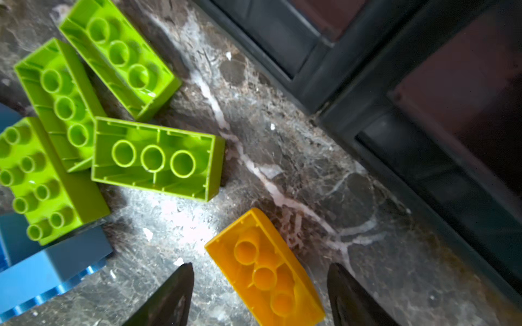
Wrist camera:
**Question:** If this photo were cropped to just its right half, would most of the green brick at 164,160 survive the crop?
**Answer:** No

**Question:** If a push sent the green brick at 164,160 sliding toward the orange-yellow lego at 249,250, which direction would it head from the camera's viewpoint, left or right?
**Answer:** Right

